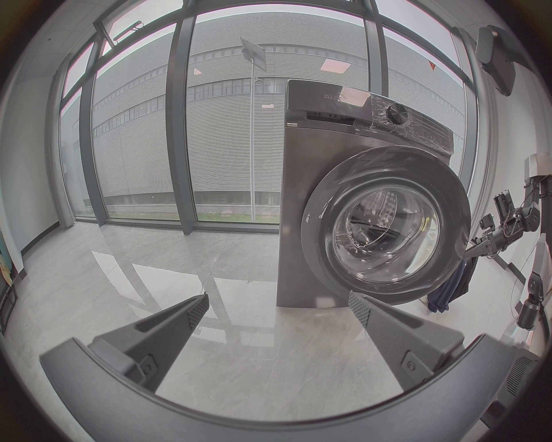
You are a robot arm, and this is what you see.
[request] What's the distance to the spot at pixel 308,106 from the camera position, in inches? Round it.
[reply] roughly 11 inches
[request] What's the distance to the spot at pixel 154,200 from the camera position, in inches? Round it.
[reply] roughly 47 inches
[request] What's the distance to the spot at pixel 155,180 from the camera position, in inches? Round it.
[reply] roughly 44 inches
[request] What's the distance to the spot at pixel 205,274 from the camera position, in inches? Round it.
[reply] roughly 32 inches
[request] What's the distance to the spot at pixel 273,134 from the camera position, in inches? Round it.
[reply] roughly 38 inches
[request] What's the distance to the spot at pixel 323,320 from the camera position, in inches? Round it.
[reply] roughly 23 inches
